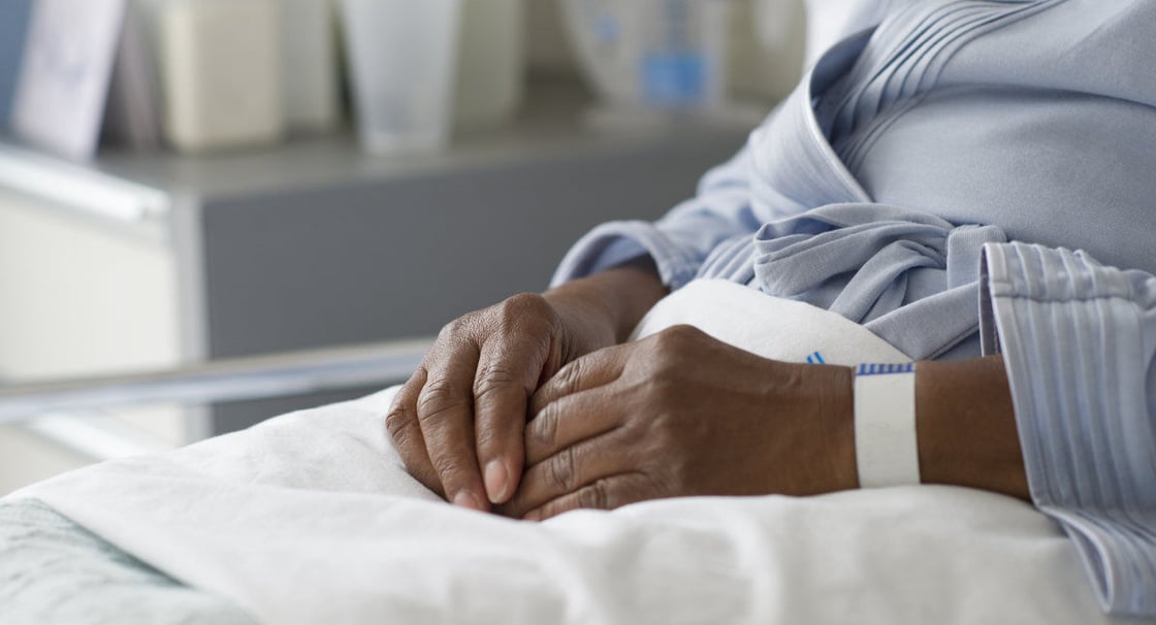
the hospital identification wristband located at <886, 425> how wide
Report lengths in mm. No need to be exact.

27

